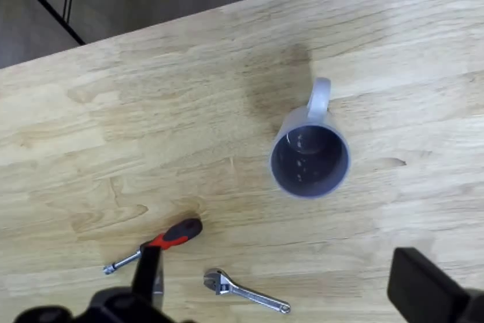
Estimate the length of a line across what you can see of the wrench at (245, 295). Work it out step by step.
Physical size ≈ 13.4 cm
Endpoints: (204, 275), (277, 311)
Size in the image = sqrt((277 - 204)^2 + (311 - 275)^2) = 81 px
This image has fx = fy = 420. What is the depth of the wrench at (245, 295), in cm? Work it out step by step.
Distance from the camera = focal length * physical size / size in the image = 420 * 13.4 / 81 = 69.5 cm
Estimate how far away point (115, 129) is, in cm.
62.0
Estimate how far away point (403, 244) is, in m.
0.599
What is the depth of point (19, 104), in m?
0.639
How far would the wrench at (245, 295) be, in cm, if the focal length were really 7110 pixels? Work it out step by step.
Distance from the camera = focal length * physical size / size in the image = 7110 * 13.4 / 81 = 1176.2 cm
